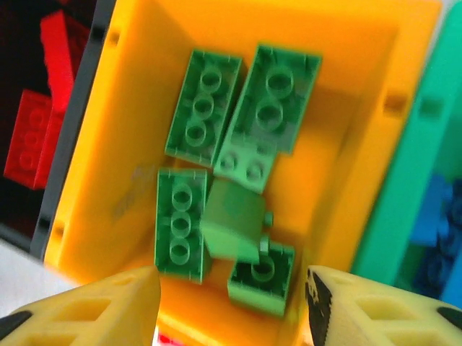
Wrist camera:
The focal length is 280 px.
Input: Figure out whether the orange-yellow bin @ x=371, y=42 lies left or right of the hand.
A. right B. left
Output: A. right
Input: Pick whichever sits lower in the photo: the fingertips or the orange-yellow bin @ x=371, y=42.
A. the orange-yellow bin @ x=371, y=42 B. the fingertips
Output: B. the fingertips
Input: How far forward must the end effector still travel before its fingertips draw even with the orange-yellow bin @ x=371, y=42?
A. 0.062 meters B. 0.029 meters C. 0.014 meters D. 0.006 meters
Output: A. 0.062 meters
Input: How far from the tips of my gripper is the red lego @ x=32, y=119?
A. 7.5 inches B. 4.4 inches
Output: A. 7.5 inches
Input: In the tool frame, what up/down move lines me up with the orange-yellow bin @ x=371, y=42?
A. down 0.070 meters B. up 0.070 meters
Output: B. up 0.070 meters
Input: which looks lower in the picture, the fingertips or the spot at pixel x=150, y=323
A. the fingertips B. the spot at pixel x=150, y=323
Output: B. the spot at pixel x=150, y=323
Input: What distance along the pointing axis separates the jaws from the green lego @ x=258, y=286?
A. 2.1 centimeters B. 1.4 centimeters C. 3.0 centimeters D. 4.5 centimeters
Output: D. 4.5 centimeters
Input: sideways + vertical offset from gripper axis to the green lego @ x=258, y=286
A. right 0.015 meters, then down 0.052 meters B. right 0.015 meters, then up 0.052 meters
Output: A. right 0.015 meters, then down 0.052 meters
